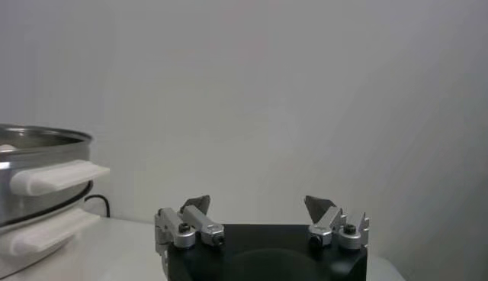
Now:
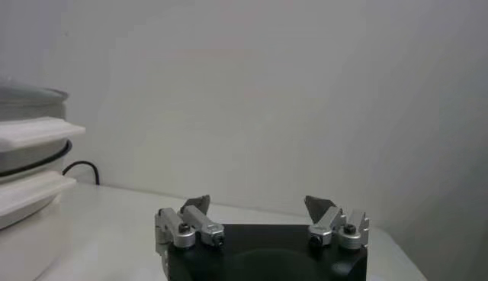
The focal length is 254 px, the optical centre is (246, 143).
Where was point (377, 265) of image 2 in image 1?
out of view
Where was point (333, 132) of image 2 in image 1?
[332, 165]
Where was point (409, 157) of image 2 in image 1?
[405, 188]
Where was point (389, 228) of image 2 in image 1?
[391, 258]
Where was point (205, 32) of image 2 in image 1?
[212, 75]
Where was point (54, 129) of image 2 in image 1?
[85, 172]
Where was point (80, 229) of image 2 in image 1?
[94, 262]
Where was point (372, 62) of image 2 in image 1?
[365, 101]
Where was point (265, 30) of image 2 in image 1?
[267, 73]
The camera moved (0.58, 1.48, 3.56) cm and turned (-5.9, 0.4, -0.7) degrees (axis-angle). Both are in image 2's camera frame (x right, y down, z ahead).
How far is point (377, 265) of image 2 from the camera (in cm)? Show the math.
Match in image 1: out of view, so can't triangulate
Depth ≈ 40.7 cm
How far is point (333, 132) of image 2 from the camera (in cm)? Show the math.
Match in image 1: (332, 165)
Lens distortion: small
With the camera's turn undone = (332, 165) rotated by (5.9, -0.4, 0.7) degrees = (330, 140)
Disparity in y = 140 - 132 = 8 px, too small to triangulate
Depth ≈ 50.2 cm
